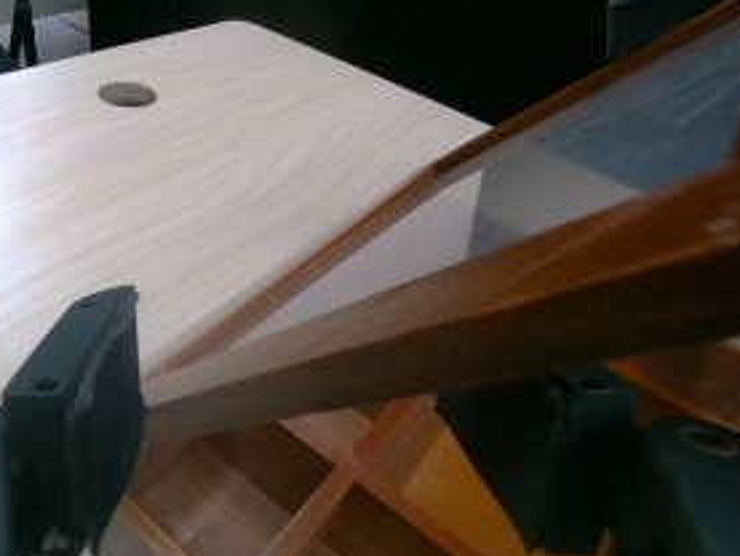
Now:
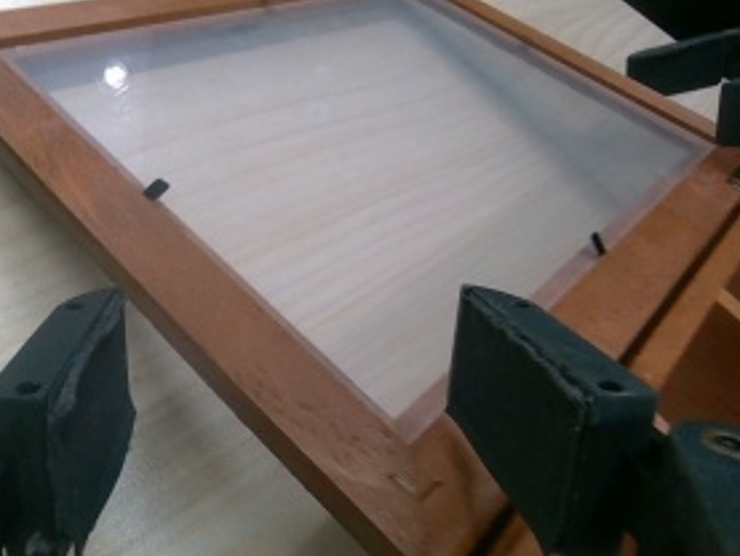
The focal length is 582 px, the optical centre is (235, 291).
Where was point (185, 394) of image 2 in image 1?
hidden
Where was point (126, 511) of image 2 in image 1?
out of view
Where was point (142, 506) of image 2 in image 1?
out of view
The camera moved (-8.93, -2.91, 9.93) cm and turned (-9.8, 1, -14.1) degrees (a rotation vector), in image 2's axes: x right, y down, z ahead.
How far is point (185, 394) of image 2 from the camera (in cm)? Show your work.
In image 1: hidden, so can't triangulate
Depth ≈ 14.8 cm
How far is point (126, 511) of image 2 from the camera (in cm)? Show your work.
In image 1: out of view, so can't triangulate
Depth ≈ 12.8 cm
